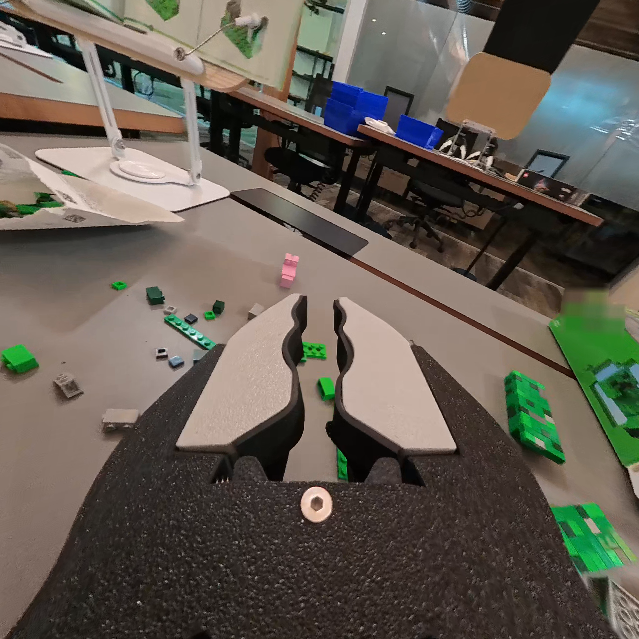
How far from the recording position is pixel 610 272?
9.826 ft

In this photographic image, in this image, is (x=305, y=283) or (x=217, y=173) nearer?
(x=305, y=283)

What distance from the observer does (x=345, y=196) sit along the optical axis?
1.984 m

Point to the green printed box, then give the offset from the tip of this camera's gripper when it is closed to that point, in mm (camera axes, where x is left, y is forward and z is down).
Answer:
[601,383], offset (-324, 165, 84)

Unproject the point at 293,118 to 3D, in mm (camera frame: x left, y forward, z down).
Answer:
(149, 1531, -1145)

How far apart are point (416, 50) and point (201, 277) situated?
3.956 meters

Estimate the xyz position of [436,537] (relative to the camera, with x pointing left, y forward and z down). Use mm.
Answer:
(-20, 45, 37)

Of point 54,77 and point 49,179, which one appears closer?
point 49,179

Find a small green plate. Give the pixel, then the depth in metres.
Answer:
[314, 349], 0.247 metres

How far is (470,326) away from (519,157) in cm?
358.4

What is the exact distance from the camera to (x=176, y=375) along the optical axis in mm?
192

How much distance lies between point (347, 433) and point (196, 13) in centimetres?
44.8

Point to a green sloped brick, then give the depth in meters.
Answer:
(326, 388), 0.212 meters

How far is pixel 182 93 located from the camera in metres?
2.838

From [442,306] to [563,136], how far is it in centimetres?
362.2

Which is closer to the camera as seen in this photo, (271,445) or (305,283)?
(271,445)

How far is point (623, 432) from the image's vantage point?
26.4 cm

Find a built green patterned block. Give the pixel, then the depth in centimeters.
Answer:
(531, 416), 24.3 centimeters

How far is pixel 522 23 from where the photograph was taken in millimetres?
983

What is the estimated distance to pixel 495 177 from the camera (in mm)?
1267

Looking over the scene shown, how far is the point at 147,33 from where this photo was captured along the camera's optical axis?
298mm
